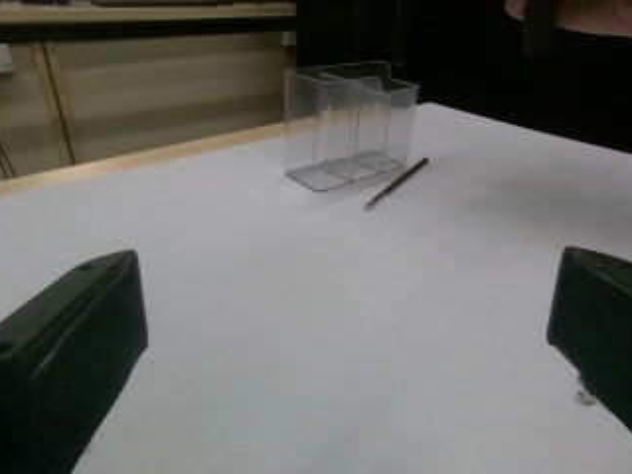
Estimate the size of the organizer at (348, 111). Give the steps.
Actual size ≈ 12.0 cm
Opposite edges: (351, 64), (351, 180)
Size in pixels = 180 - 64 = 116 px
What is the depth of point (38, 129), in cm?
132.4
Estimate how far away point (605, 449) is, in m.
0.19
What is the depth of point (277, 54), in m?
1.80
